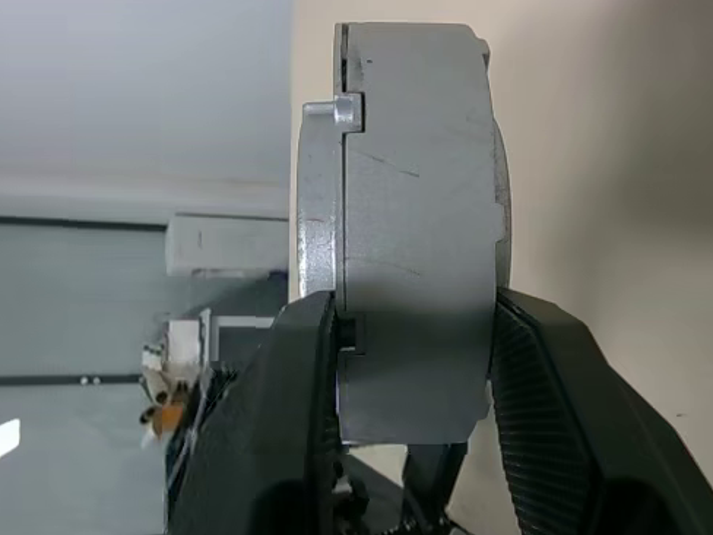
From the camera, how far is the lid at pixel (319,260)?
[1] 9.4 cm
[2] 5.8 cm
[1] 9.4 cm

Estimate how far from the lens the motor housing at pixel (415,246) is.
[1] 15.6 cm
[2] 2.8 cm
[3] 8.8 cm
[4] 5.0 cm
[3] 8.8 cm

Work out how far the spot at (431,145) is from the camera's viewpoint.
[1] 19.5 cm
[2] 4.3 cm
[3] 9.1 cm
[3] 9.1 cm

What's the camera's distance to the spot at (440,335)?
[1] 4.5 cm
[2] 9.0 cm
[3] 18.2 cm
[2] 9.0 cm

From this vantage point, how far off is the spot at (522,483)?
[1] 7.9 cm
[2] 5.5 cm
[1] 7.9 cm

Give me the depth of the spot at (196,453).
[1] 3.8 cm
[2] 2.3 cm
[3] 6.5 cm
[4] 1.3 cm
[3] 6.5 cm

